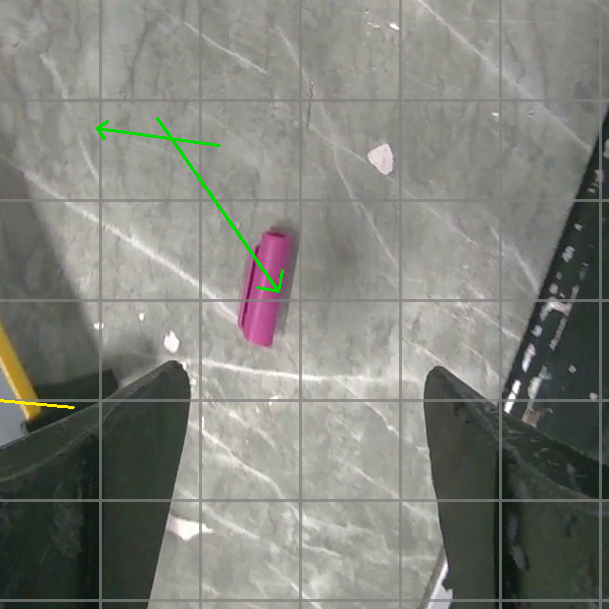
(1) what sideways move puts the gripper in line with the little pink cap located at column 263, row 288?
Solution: 0.7 inches to the left
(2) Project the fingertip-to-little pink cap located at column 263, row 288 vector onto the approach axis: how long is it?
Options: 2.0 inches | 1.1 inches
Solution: 2.0 inches
